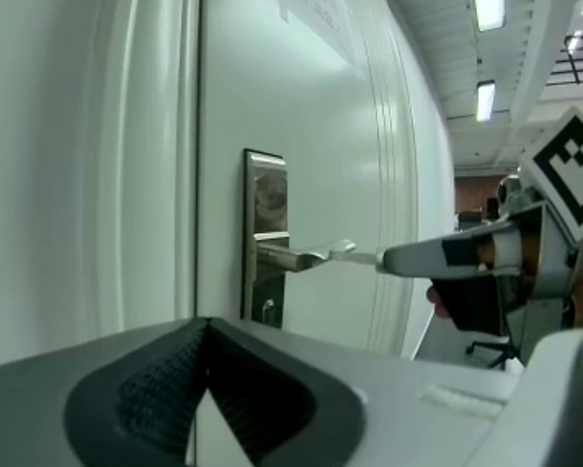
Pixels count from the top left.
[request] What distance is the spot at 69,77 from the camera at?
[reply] 112 mm
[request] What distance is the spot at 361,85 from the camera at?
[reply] 570 mm
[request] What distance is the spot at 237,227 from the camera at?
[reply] 269 mm
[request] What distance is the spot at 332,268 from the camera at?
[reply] 463 mm
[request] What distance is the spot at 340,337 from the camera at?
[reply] 538 mm
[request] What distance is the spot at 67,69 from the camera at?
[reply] 110 mm
